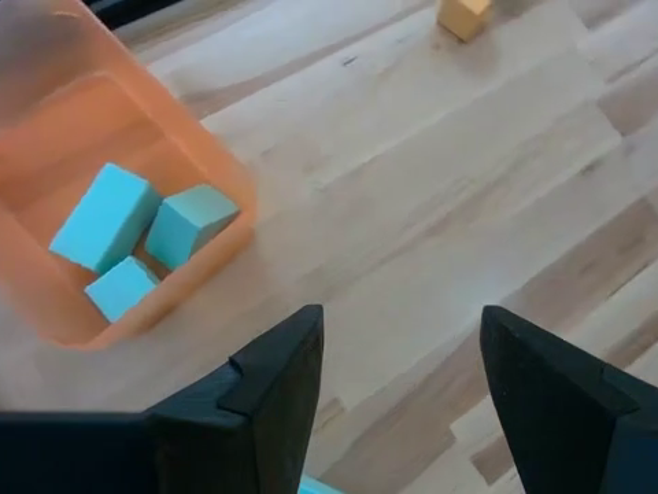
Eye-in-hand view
Relative to where the gripper currently aims, the orange tray at (58, 165) lies 219 millimeters to the left and 9 millimeters up.
Looking down the gripper's axis, the fingertips are behind the orange tray at (58, 165) by 199 millimeters.
